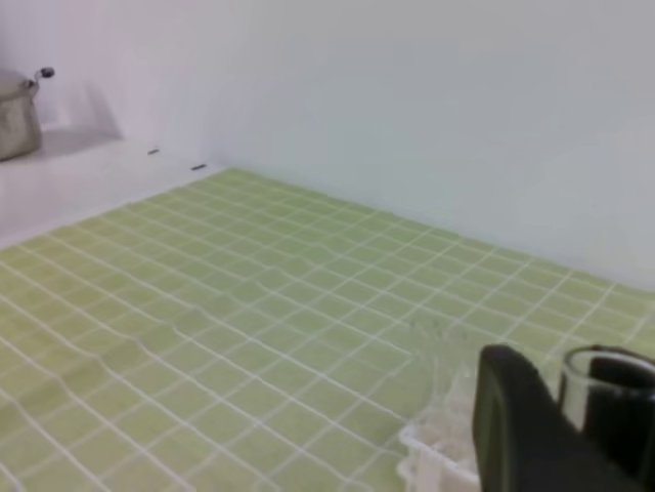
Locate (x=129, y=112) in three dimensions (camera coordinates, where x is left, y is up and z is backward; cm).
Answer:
(35.9, 29.1, -120.4)

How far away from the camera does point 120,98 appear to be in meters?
1.207

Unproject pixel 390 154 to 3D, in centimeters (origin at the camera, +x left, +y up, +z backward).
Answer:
(-10.1, 15.0, -85.0)

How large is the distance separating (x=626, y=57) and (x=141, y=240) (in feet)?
1.957

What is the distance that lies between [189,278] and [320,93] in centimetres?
34.4

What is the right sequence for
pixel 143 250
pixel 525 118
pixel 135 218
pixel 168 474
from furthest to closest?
pixel 135 218, pixel 143 250, pixel 525 118, pixel 168 474

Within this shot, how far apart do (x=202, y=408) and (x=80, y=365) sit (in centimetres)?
13.8

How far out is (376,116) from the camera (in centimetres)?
84.3

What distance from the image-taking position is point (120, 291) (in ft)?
2.295

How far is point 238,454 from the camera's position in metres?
0.474

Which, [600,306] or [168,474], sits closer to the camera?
[168,474]

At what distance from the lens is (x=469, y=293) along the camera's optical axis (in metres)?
0.680

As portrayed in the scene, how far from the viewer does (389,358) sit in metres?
0.578

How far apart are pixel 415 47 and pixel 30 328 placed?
542 millimetres

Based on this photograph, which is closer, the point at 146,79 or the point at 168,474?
the point at 168,474

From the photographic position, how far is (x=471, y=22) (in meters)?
0.707

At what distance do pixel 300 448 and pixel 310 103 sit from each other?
57.0cm

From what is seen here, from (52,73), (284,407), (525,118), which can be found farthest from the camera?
(52,73)

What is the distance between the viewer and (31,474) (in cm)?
46.0

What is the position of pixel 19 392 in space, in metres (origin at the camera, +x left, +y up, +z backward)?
(0.257, -0.111, -0.545)

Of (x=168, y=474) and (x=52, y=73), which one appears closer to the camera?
(x=168, y=474)

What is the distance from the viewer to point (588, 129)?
67.1 centimetres

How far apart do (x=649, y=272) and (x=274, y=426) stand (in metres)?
0.456
